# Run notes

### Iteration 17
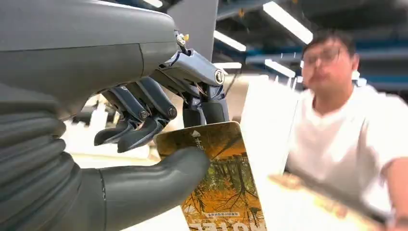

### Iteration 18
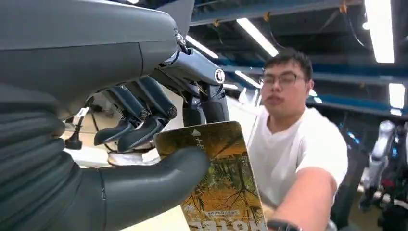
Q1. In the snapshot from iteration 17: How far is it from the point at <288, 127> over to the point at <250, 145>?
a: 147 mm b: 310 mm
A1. a


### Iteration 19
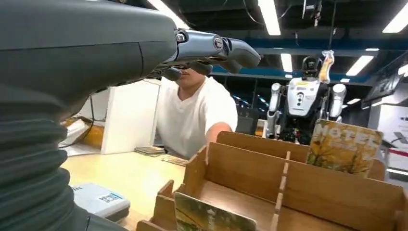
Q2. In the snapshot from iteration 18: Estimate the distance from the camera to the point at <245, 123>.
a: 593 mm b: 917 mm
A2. a

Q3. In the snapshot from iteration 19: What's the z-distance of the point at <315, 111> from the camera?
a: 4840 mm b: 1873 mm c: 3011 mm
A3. b

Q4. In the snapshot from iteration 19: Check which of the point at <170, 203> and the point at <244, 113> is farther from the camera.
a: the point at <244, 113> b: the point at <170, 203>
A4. a

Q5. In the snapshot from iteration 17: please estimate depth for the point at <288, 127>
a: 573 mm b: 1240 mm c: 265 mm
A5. a

